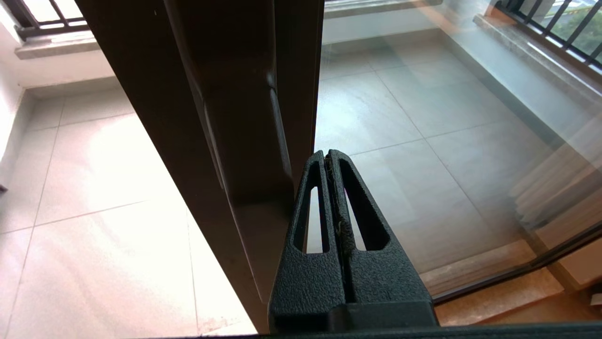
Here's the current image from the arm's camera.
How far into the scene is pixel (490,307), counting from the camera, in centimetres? It's 107.7 cm away.
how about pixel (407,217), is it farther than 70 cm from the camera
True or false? True.
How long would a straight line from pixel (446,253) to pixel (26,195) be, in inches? My estimate is 69.9 in.
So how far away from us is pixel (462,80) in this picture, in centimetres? Pixel (462,80) sits about 178.6 cm away.
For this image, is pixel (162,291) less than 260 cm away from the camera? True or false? True.
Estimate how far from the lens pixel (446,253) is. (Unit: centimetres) I'd estimate 122.2 cm.
